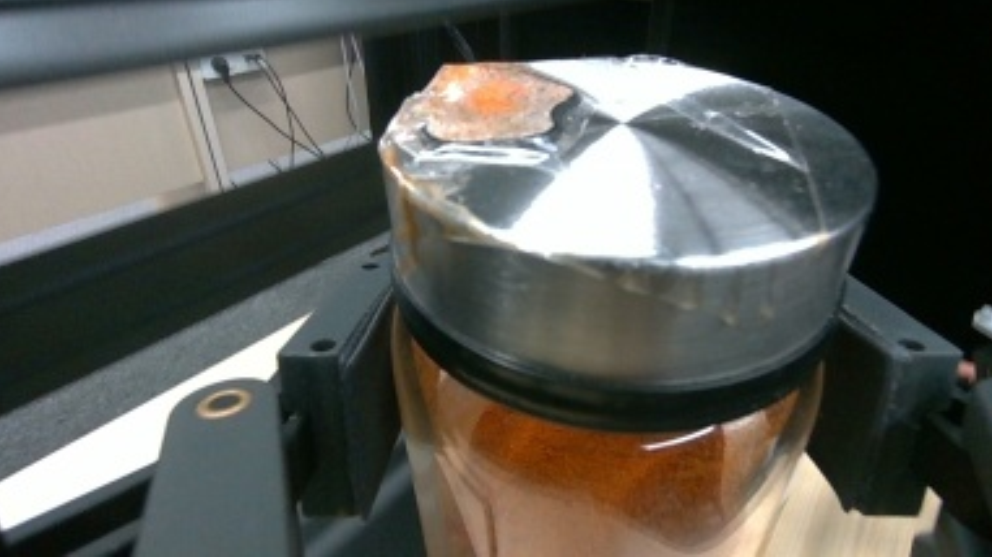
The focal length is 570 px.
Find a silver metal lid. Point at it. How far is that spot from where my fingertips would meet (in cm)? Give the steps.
Where the fingertips would meet: at (592, 277), depth ~ 11.2 cm
Silver metal lid: at (631, 199), depth ~ 6.1 cm
Ahead = object depth - fingertip depth = 6.1 - 11.2 = -5.1 cm
Right of the fingertips ~ -0.1 cm
Down from the fingertips ~ -1.1 cm
Distance = sqrt(ahead**2 + right**2 + down**2) = sqrt((-5.1)**2 + (-0.1)**2 + (-1.1)**2) = 5.2 cm
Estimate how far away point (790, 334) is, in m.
0.063
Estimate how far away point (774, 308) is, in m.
0.059
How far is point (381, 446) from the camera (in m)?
0.082
